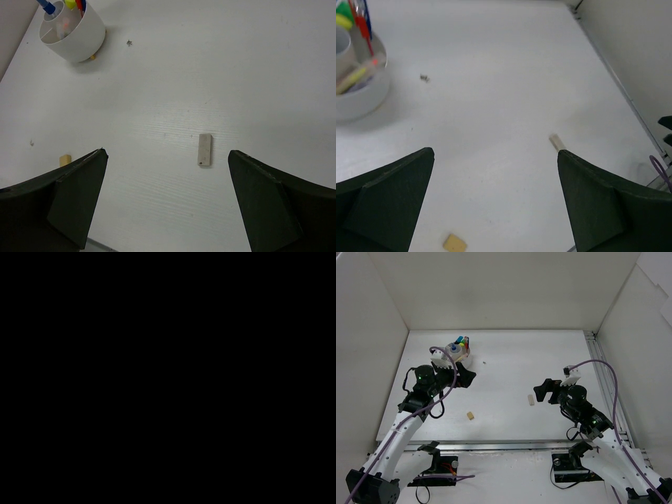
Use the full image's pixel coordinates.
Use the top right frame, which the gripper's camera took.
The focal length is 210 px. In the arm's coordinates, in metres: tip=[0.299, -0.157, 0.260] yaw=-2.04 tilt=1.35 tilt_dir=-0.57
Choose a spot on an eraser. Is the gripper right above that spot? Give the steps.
Eraser: pixel (455, 243)
Spot straight below the gripper: (441, 195)
Gap right in the image ≈ 0.028 m
Gap up in the image ≈ -0.073 m
Image right, in the arm's axes = (cos(yaw), sin(yaw)) = (cos(-2.04), sin(-2.04)) = (-0.452, -0.892)
Image up, in the arm's axes = (-sin(yaw), cos(yaw)) = (0.892, -0.452)
Move = gap right * image right + gap up * image up = 0.028 * (-0.452, -0.892) + (-0.073) * (0.892, -0.452) = (-0.078, 0.008) m
New position = tip + move = (0.299, -0.157) + (-0.078, 0.008) = (0.221, -0.149) m
Length of the move = sqrt((-0.078)^2 + 0.008^2) = 0.078 m
Lined up (within 0.02 m)? 0.078 >= 0.02, so no
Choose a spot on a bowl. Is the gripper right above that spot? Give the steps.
Bowl: pixel (359, 96)
Spot straight below the gripper: (441, 195)
Gap right in the image ≈ -0.141 m
Gap up in the image ≈ 0.116 m
Image right, in the arm's axes = (cos(yaw), sin(yaw)) = (cos(-2.04), sin(-2.04)) = (-0.452, -0.892)
Image up, in the arm's axes = (-sin(yaw), cos(yaw)) = (0.892, -0.452)
Move = gap right * image right + gap up * image up = -0.141 * (-0.452, -0.892) + 0.116 * (0.892, -0.452) = (0.167, 0.073) m
New position = tip + move = (0.299, -0.157) + (0.167, 0.073) = (0.466, -0.084) m
Length of the move = sqrt(0.167^2 + 0.073^2) = 0.182 m
Lined up (within 0.02 m)? 0.182 >= 0.02, so no
